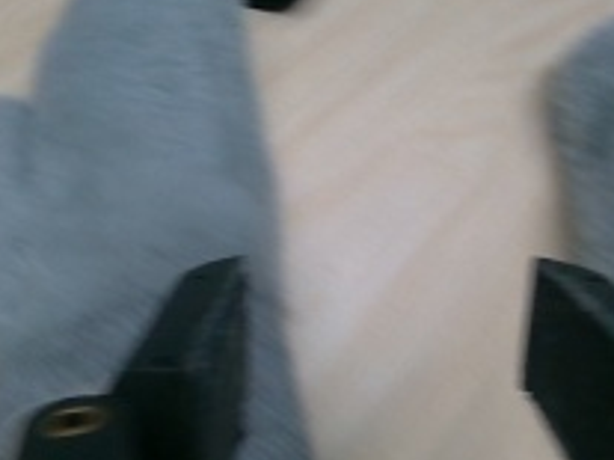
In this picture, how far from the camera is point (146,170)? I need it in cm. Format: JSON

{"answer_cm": 19.4}

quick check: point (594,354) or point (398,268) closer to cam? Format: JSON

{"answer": "point (594,354)"}

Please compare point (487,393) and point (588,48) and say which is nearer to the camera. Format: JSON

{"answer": "point (487,393)"}

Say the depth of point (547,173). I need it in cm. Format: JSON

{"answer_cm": 22.9}

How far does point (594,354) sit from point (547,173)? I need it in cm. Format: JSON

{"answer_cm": 16.3}

